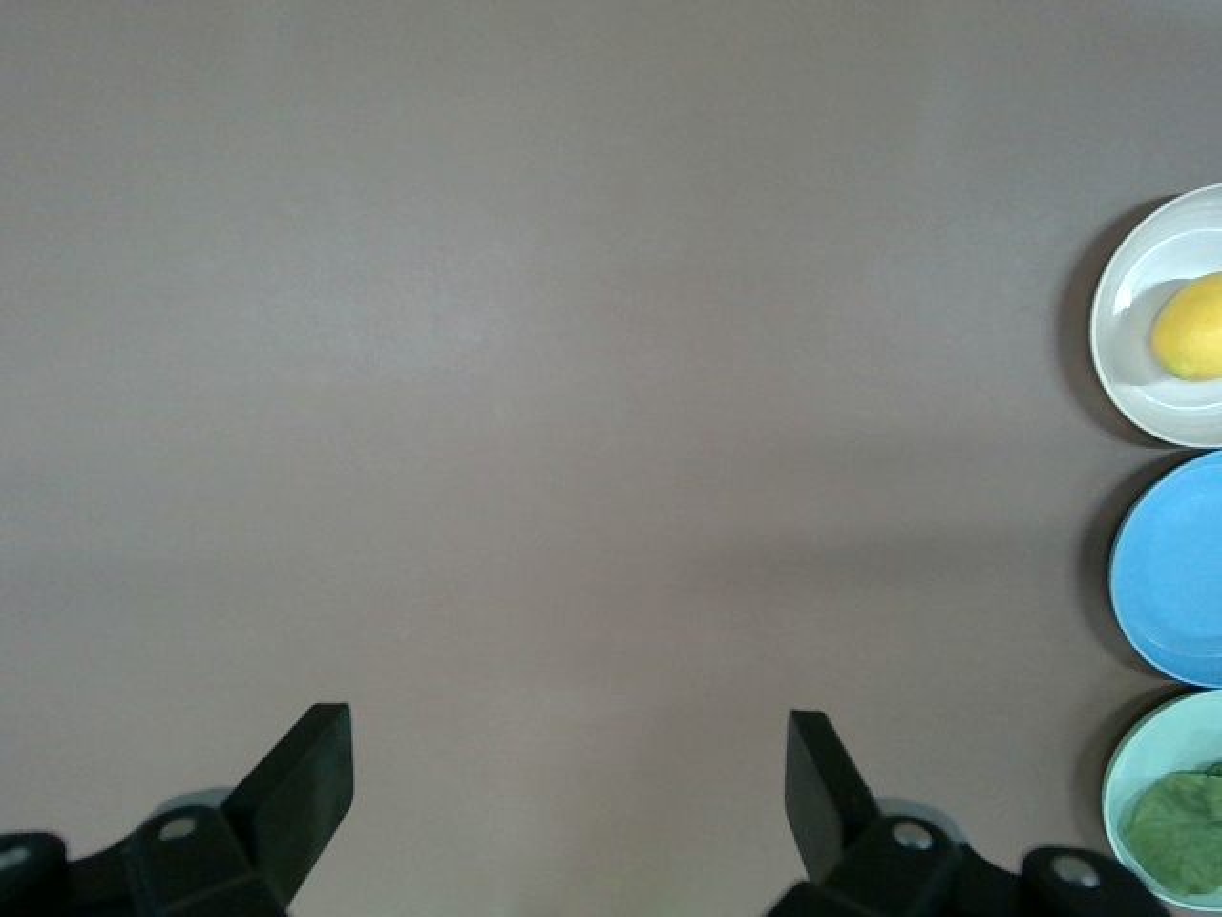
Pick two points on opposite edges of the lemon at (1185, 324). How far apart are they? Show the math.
Actual size ≈ 6.7 cm
Endpoints: (1185, 287), (1185, 379)
Apparent size = 379 - 287 = 92 px
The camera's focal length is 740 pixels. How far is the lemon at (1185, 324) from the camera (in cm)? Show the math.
Depth = focal length · actual size / apparent size = 740 · 6.7 / 92 = 53.9 cm
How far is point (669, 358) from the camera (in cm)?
58.3
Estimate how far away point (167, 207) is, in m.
0.572
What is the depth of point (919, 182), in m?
0.568
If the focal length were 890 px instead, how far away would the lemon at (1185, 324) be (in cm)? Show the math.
Depth = focal length · actual size / apparent size = 890 · 6.7 / 92 = 64.8 cm
